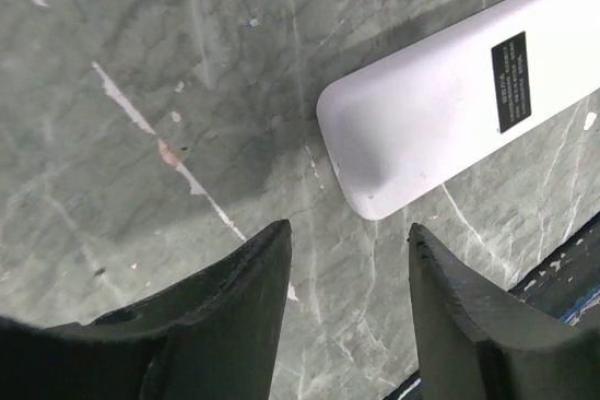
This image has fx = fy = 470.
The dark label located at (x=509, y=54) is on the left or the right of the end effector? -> Right
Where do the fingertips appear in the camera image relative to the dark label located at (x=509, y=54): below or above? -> Below
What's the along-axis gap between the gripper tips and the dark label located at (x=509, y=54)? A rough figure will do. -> ~6 centimeters
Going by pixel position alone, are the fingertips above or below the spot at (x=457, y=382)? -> Above
